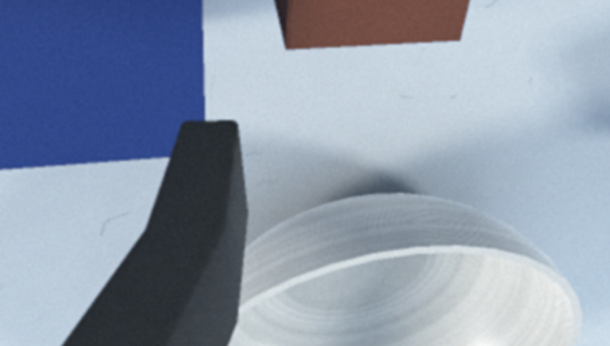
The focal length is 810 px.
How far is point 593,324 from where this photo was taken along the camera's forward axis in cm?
38.4

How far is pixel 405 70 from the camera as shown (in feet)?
0.804

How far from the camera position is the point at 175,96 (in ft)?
0.564

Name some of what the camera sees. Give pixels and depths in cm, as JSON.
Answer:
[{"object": "bowl", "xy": [383, 334], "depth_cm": 33.8}]

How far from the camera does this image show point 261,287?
23.4cm

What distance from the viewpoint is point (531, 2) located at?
23.3cm

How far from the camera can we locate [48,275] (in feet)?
0.948
